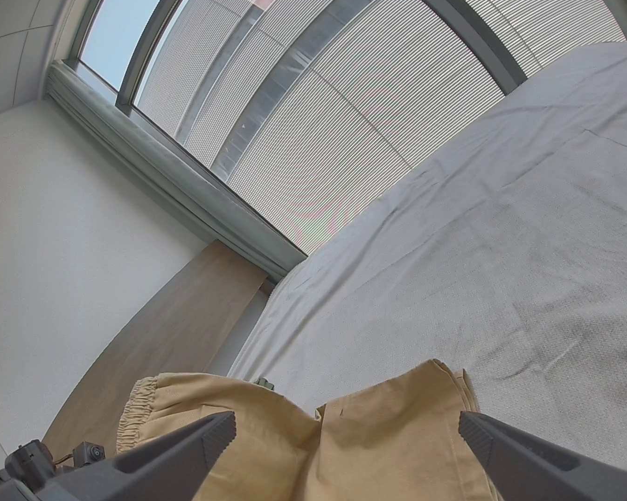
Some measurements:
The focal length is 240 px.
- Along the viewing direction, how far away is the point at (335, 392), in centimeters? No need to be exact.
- Around 32cm.
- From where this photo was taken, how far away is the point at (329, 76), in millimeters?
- Around 1012mm.
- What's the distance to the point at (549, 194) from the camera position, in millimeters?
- Around 236mm.
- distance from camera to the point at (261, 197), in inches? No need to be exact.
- Around 55in.
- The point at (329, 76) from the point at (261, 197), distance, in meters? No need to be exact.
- Around 0.72m.
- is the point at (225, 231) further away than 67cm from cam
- Yes.
